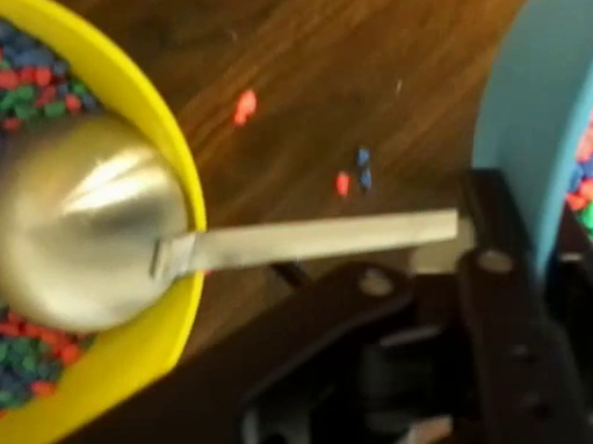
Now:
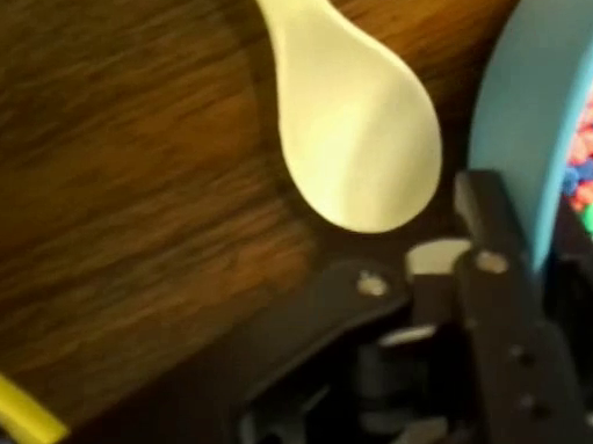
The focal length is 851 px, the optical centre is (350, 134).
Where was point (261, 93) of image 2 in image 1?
out of view
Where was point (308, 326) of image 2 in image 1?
on the gripper
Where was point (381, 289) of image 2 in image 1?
on the gripper
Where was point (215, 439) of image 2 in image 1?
on the gripper
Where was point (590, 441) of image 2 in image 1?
on the gripper
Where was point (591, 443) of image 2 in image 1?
on the gripper
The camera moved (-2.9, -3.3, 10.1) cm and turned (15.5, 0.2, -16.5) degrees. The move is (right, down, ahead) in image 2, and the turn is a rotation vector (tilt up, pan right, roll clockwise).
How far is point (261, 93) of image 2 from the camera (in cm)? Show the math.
Same point in image 1: out of view, so can't triangulate
Depth by eye ≈ 18.7 cm
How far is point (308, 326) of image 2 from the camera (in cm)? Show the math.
Same point in image 1: it moves with the camera, so can't triangulate
Depth by eye ≈ 10.9 cm
